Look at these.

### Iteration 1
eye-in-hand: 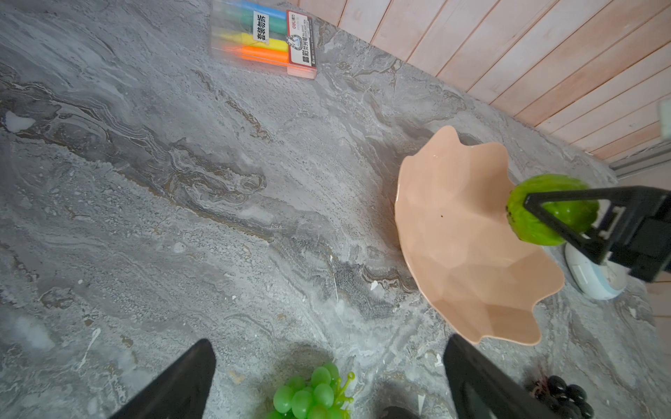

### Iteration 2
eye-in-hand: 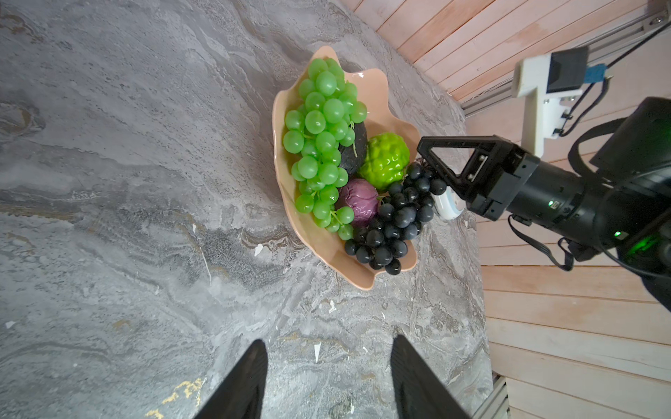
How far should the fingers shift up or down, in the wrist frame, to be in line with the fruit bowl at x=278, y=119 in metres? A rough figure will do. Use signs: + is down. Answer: -0.07
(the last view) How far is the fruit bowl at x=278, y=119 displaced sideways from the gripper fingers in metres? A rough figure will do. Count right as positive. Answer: -0.04
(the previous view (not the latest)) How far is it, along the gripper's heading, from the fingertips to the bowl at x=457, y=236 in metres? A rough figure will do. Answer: 0.23
